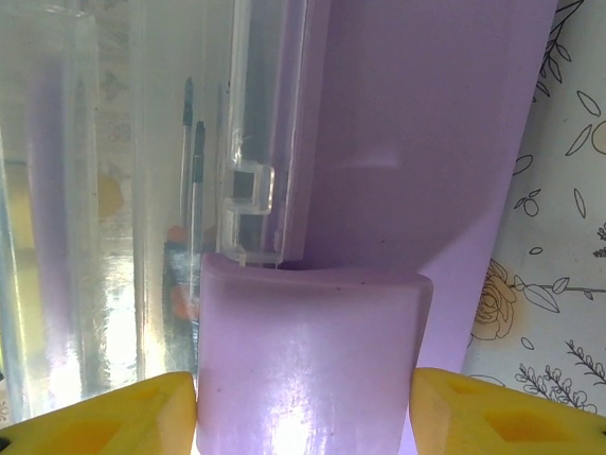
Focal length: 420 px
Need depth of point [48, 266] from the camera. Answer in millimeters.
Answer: 101 mm
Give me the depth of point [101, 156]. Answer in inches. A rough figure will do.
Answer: 4 in
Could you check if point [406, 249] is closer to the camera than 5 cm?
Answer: no
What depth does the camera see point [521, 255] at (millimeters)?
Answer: 132 mm
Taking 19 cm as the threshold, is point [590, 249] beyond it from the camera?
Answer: no
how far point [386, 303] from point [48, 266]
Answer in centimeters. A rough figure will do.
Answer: 8 cm
